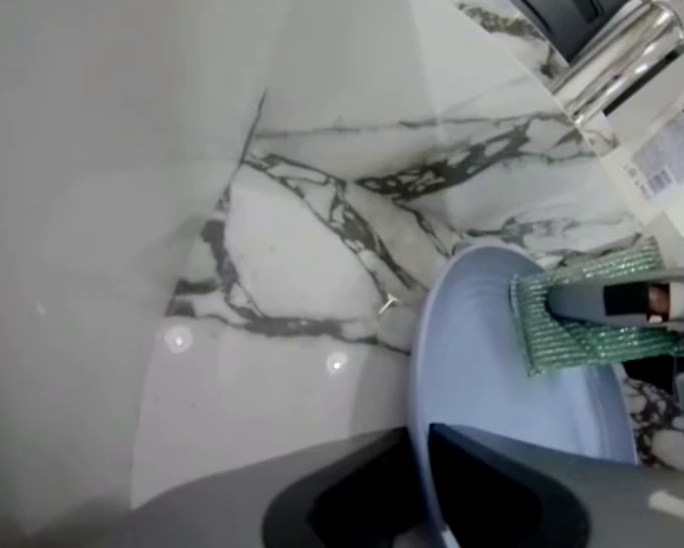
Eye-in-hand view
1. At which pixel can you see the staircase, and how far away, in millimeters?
The camera can't see the staircase from here.
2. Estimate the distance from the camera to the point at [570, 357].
Roughly 126 millimeters from the viewpoint.
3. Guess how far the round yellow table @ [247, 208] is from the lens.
I can't see the round yellow table here.
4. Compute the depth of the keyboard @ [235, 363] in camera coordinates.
I don't see any keyboard in this image.
